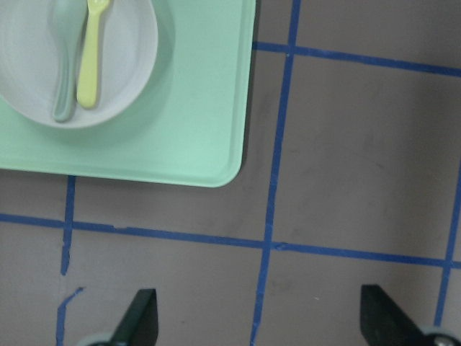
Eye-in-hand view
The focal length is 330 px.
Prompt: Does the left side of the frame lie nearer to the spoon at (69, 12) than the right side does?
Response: Yes

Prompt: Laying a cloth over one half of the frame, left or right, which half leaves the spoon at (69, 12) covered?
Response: Left

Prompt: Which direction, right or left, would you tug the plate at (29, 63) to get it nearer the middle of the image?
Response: Right

